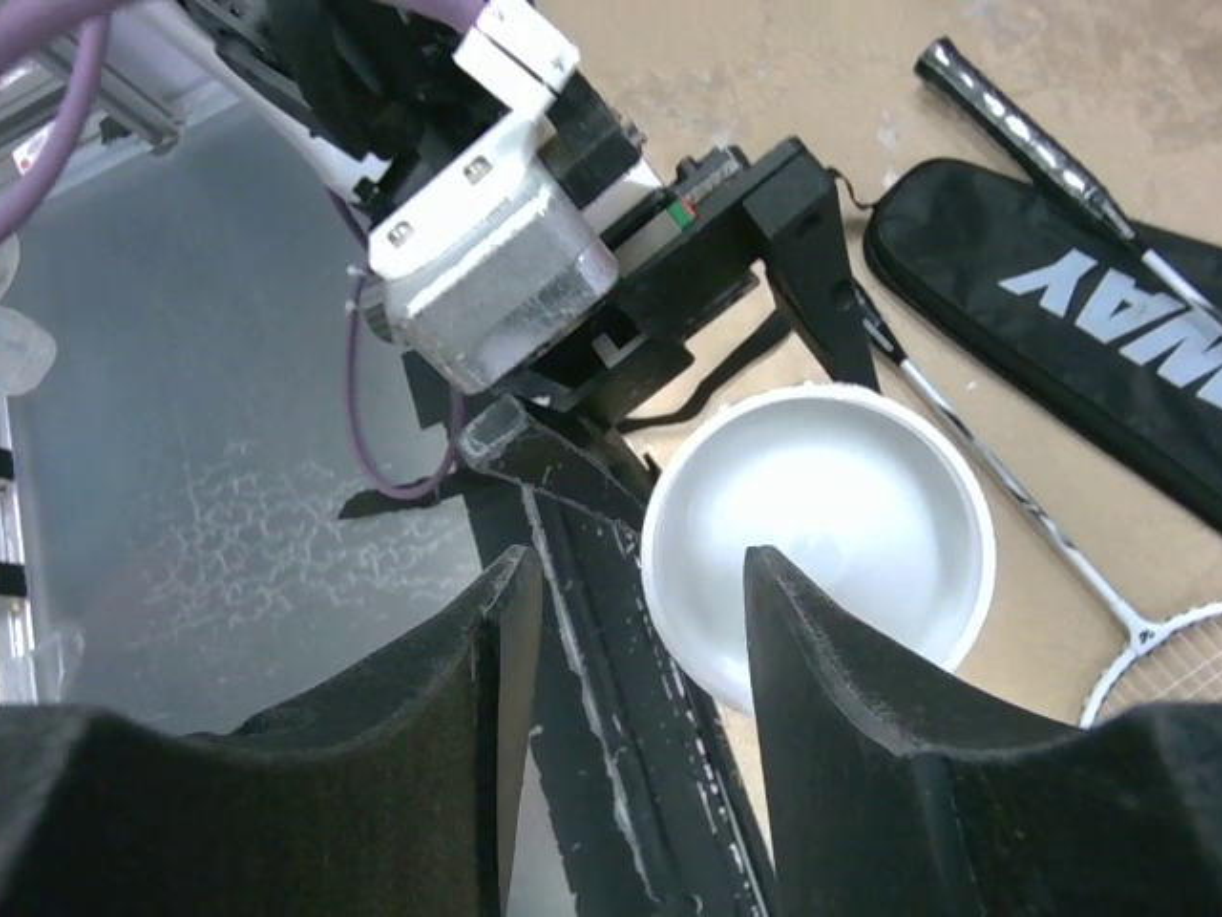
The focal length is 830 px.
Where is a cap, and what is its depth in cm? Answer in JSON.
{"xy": [820, 535], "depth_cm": 16.5}
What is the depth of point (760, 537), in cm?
16.6
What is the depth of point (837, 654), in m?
0.092
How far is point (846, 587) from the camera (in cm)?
16.4
